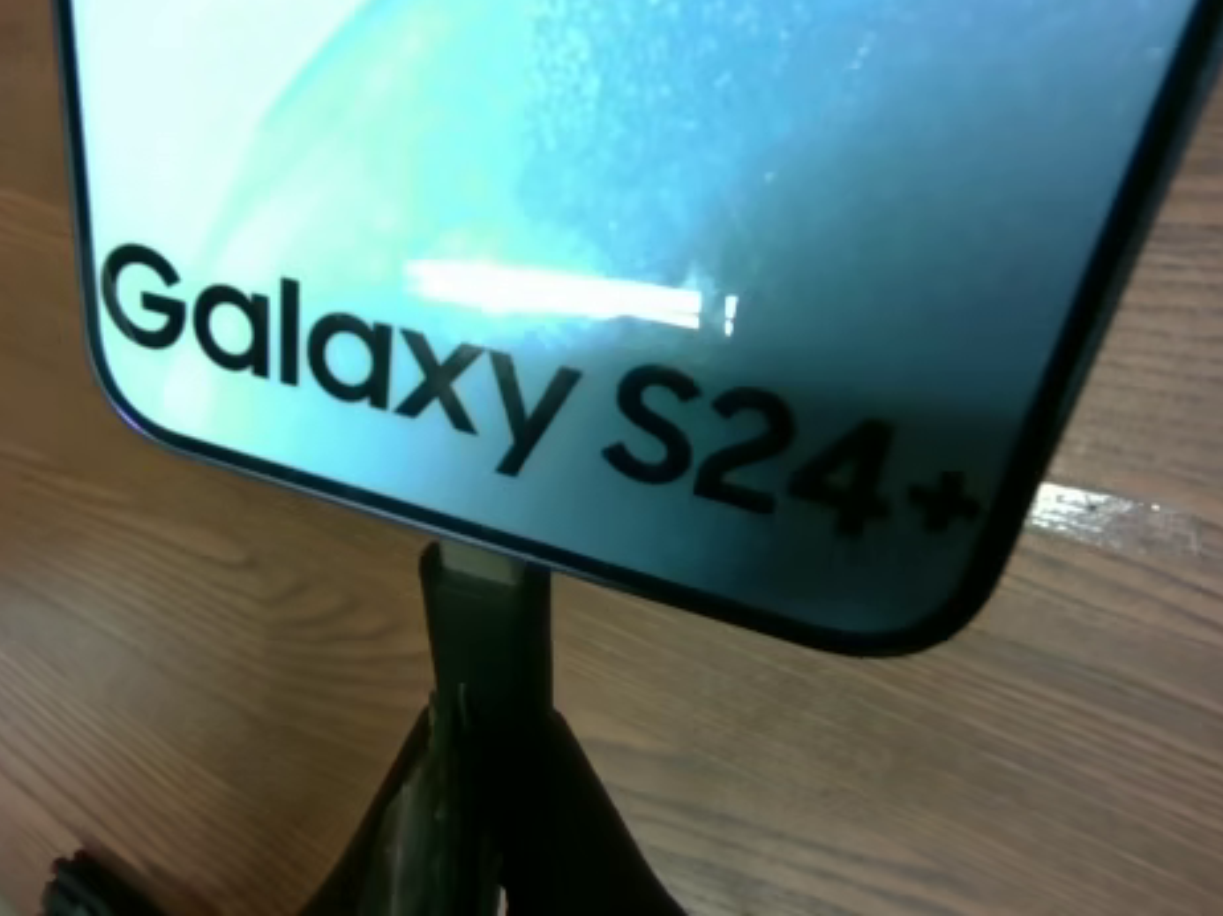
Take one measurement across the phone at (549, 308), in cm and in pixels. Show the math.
Actual size ≈ 7.7 cm
Edge pixels: (86, 308), (1113, 308)
Size in the image = 1113 − 86 = 1027 px
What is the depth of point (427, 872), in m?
0.060
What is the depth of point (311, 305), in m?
0.069
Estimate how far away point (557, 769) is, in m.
0.076
